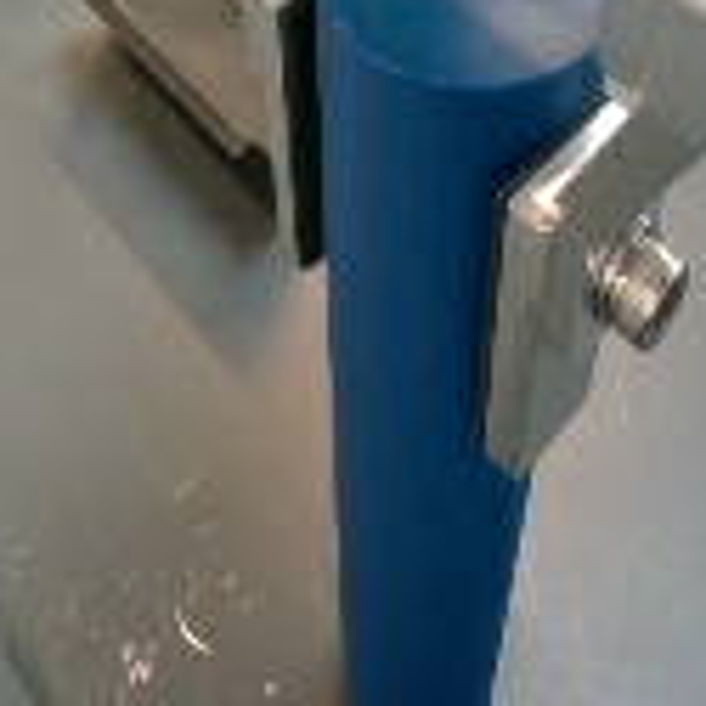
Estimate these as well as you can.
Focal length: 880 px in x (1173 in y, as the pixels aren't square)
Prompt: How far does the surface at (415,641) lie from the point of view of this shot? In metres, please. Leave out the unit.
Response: 0.183

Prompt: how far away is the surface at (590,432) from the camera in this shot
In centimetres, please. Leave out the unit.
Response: 26.9

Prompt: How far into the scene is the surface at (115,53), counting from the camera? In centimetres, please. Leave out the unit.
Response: 36.7

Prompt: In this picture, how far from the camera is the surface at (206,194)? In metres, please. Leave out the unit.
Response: 0.324

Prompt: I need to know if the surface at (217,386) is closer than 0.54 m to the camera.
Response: Yes.

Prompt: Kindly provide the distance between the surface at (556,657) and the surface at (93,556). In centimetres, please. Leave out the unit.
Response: 13.1

